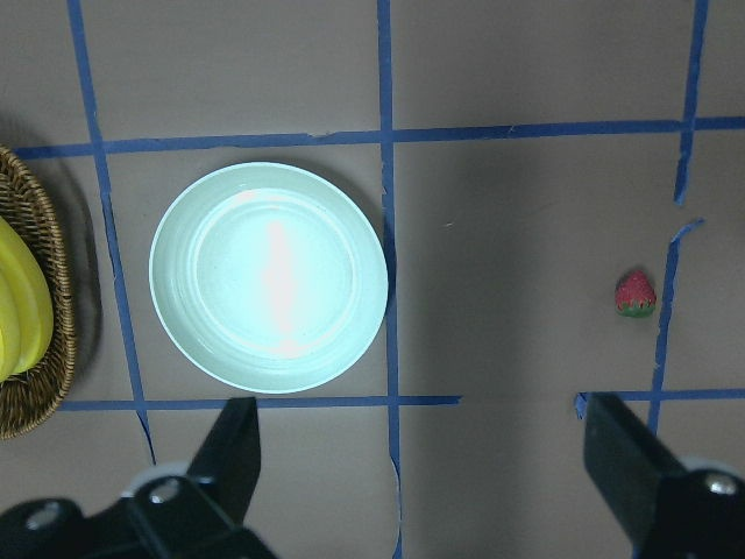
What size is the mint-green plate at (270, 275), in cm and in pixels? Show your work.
Physical size ≈ 19.9 cm
Opposite edges: (148, 278), (387, 278)
Size in the image = 387 - 148 = 239 px
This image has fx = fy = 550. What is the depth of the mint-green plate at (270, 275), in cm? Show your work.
Depth = focal length * physical size / size in the image = 550 * 19.9 / 239 = 45.8 cm
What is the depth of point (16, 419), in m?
0.49
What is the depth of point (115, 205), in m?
0.46
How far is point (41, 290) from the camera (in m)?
0.45
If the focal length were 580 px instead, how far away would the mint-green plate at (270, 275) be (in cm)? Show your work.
Depth = focal length * physical size / size in the image = 580 * 19.9 / 239 = 48.3 cm
